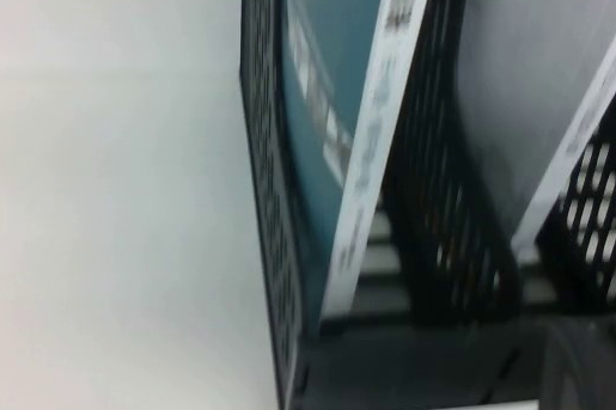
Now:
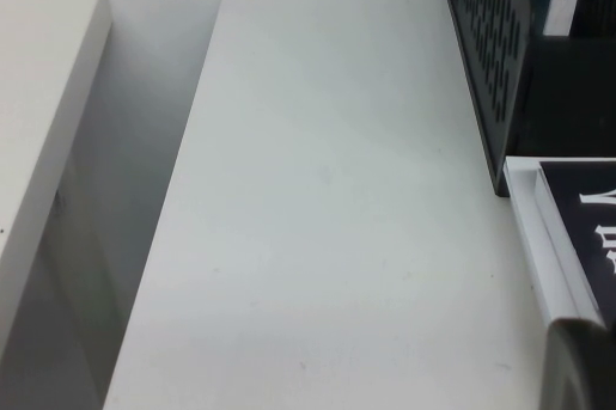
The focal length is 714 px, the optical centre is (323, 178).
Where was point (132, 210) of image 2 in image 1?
out of view
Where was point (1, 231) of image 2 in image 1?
out of view
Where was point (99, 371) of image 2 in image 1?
out of view
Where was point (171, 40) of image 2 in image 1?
out of view
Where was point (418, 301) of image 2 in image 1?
out of view
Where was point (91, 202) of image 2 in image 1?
out of view
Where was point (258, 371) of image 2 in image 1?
out of view
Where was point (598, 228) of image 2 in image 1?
out of view
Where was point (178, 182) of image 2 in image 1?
out of view
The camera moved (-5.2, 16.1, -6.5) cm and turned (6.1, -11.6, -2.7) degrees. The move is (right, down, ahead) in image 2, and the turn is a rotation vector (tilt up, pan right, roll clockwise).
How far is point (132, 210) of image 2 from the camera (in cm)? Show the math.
In image 1: out of view, so can't triangulate
Depth by eye ≈ 77.0 cm
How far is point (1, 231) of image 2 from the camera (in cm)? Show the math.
In image 1: out of view, so can't triangulate
Depth by eye ≈ 38.3 cm
